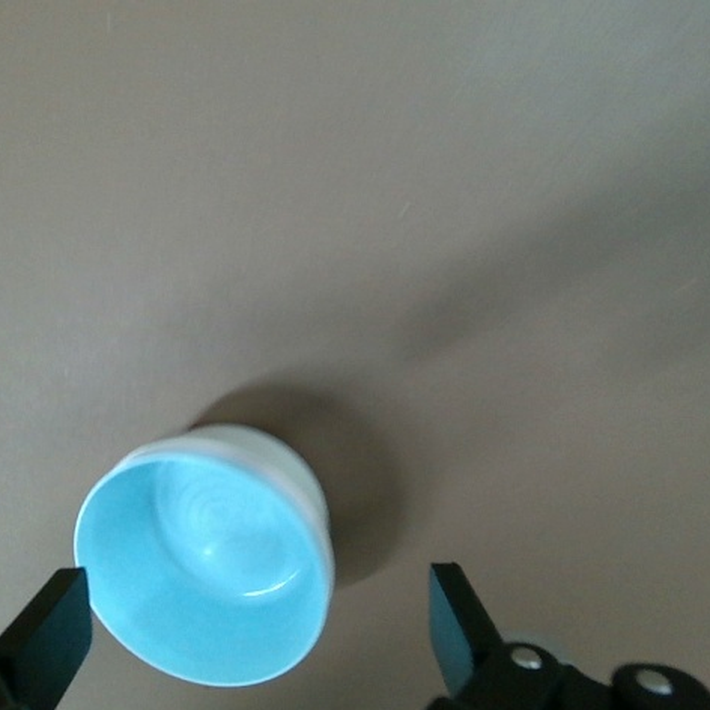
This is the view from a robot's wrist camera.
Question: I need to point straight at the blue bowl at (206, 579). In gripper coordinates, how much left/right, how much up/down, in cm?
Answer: 3.5 centimetres left and 6.5 centimetres down

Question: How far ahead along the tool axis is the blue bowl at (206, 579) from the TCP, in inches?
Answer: 4.9 inches

